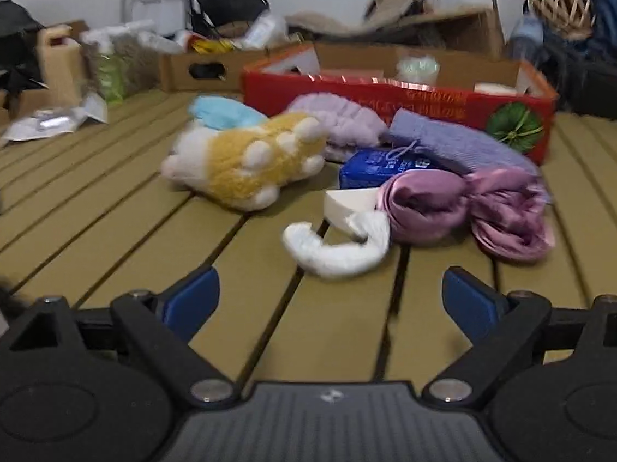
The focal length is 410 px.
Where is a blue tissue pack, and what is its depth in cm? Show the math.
Position in the image: (370, 167)
Endpoints: (339, 169), (433, 164)
Size in pixels = √((433 - 339)² + (169 - 164)²) = 94 px
Physical size ≈ 7.2 cm
Depth = focal length × physical size / size in pixels = 410 × 7.2 / 94 = 31.4 cm
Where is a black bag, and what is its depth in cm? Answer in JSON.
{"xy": [0, 59], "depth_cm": 108.0}
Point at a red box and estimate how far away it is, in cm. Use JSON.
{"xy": [276, 81], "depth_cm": 40.1}
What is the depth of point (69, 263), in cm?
23.0
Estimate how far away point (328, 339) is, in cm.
18.6
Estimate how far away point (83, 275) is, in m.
0.221
